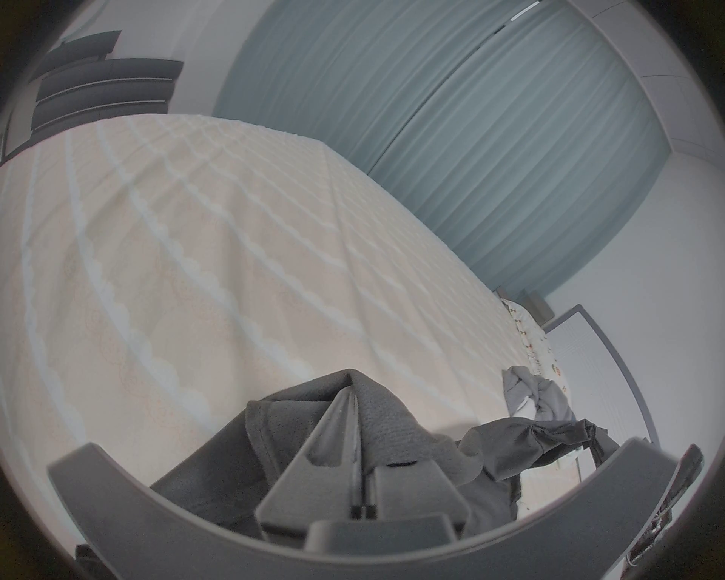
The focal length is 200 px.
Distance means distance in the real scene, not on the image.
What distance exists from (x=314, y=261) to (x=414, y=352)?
0.591 feet

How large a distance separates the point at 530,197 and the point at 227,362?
1633 millimetres

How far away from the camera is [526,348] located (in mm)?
775

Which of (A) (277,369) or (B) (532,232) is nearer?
(A) (277,369)

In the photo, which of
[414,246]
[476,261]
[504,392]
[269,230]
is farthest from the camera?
[476,261]

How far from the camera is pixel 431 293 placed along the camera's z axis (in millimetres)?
425

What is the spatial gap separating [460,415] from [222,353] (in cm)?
28.9

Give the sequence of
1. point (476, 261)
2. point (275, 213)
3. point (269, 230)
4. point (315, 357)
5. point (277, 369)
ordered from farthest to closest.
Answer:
point (476, 261) > point (275, 213) > point (269, 230) > point (315, 357) > point (277, 369)

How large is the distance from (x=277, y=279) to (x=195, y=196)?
161 millimetres

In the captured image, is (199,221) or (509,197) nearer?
(199,221)

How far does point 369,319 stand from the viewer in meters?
0.24

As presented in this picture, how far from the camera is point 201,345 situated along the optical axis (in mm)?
113

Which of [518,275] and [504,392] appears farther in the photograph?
[518,275]

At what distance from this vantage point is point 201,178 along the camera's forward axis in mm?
208

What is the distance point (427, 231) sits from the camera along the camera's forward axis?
0.93m

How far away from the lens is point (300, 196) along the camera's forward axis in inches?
13.32

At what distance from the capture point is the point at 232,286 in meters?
0.16

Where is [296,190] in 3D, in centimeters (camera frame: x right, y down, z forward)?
(-12.5, -19.4, 34.9)

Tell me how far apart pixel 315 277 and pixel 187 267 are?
0.14 metres

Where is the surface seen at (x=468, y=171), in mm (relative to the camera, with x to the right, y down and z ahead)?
(678, -745, 1026)

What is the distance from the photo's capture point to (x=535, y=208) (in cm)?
99.4

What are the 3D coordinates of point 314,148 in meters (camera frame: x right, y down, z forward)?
(-0.197, -0.602, 0.711)

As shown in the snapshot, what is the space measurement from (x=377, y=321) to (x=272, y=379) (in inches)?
5.80
